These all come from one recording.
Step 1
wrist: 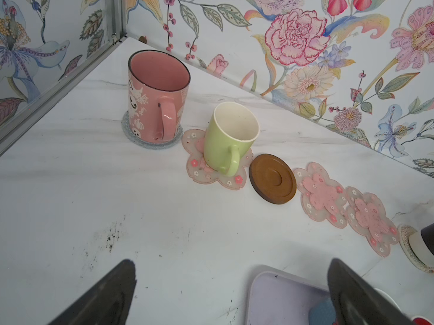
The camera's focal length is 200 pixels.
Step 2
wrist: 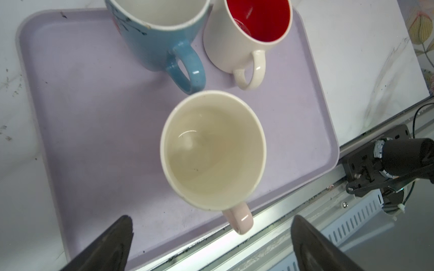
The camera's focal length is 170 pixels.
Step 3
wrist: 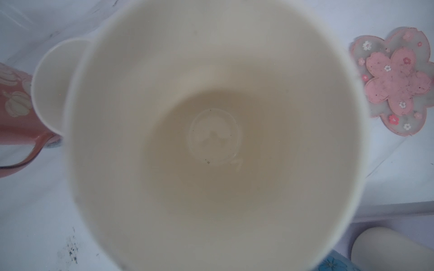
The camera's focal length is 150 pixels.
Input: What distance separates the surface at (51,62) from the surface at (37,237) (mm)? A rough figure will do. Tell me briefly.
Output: Roughly 250 millimeters.
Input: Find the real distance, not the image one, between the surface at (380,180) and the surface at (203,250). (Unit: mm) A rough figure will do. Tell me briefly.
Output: Close to 298 millimeters.
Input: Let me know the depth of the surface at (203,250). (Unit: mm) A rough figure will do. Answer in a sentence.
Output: It's 64 millimeters away.
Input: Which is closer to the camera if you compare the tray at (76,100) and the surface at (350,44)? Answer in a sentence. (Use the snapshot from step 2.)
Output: The tray at (76,100) is nearer the lens.
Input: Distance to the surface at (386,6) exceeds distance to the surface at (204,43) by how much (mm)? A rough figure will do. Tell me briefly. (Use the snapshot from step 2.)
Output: Just about 177 millimeters.
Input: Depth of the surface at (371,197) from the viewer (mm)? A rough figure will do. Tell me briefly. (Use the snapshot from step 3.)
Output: About 223 millimeters from the camera.
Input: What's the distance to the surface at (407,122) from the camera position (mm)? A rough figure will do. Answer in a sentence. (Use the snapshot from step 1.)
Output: It's 598 millimeters away.
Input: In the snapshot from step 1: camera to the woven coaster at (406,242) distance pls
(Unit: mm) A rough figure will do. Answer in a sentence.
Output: I'd estimate 447 millimeters.
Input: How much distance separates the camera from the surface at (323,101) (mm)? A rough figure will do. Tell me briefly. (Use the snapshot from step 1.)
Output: 602 millimeters or so.
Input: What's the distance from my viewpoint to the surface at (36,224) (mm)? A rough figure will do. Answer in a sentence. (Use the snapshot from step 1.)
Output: The depth is 263 millimeters.
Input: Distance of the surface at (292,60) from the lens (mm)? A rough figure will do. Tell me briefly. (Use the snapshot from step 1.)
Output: Roughly 535 millimeters.
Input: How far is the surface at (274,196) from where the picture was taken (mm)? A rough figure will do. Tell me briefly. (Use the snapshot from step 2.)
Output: 247 millimeters.
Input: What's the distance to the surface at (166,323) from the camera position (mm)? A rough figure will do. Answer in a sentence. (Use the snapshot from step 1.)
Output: It's 249 millimeters away.
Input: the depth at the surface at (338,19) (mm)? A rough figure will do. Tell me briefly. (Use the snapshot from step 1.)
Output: Estimated at 450 millimeters.
